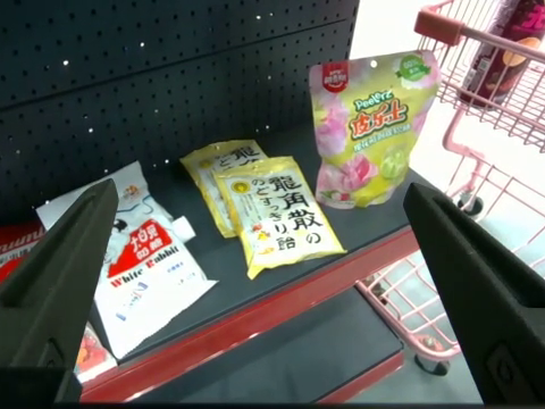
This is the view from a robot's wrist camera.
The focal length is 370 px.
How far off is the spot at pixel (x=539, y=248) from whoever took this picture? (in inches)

49.4 in

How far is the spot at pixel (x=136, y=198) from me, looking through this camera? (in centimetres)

48.2 cm

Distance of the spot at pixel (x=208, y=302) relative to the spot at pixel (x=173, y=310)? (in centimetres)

4.3 cm

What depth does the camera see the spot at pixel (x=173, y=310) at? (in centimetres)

41.6 cm

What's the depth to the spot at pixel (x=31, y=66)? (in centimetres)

42.2 cm

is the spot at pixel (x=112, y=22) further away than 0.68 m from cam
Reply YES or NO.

NO

